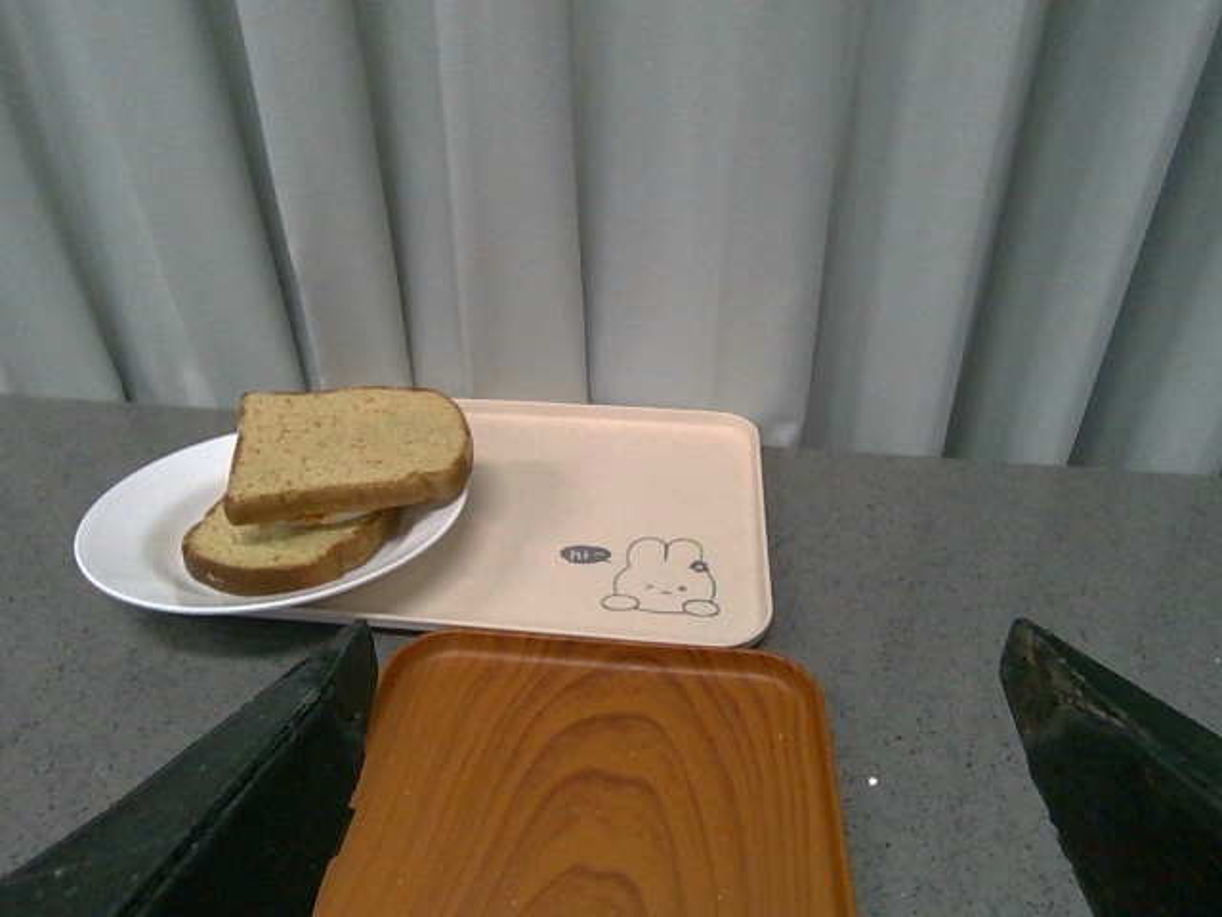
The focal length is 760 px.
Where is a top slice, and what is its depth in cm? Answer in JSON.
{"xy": [340, 449], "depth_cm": 45.6}
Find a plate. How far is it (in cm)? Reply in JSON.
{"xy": [128, 539], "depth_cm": 46.0}
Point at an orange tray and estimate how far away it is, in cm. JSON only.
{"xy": [548, 774], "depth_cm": 35.2}
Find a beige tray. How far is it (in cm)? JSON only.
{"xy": [613, 520], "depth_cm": 52.5}
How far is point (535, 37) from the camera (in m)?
0.47
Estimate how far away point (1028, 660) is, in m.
0.09
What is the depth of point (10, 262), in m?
0.62
